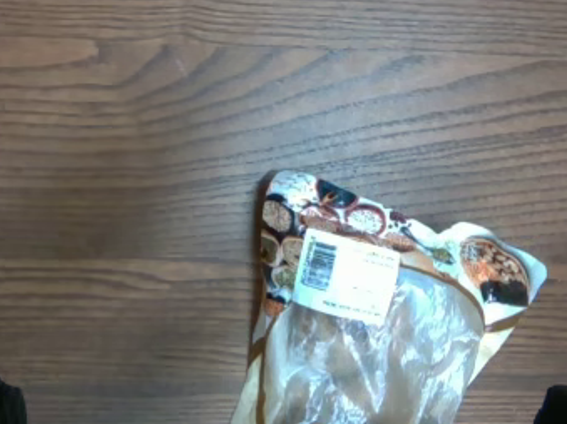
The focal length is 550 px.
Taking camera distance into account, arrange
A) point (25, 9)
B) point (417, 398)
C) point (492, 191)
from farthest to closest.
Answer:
point (492, 191) → point (25, 9) → point (417, 398)

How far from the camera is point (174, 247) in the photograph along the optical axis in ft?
1.008

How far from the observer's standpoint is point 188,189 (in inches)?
12.09

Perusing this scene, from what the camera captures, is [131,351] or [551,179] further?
[551,179]

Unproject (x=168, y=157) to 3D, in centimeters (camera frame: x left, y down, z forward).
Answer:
(6.5, -3.0, 30.5)

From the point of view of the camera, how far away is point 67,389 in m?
0.303

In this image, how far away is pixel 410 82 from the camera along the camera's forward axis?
1.050 feet

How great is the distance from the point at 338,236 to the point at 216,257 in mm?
77

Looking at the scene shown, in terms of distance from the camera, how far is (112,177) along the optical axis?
0.991ft

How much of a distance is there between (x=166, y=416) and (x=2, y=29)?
235mm

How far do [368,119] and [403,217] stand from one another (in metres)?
0.069

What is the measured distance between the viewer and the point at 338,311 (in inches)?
10.73

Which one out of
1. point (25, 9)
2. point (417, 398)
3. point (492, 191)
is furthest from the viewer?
point (492, 191)

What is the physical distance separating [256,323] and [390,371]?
0.270 feet

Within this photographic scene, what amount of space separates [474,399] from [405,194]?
0.437 ft

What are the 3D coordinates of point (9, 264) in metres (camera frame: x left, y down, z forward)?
(0.152, 0.029, 0.297)

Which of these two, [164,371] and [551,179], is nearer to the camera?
[164,371]

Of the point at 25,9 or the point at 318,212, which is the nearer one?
the point at 318,212

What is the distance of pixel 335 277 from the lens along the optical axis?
27.1 cm

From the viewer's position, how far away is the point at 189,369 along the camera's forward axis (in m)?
0.310

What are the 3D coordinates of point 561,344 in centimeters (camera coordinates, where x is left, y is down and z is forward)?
(-17.2, 8.2, 33.6)

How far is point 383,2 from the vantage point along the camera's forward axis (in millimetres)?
317

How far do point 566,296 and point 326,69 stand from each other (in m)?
0.202
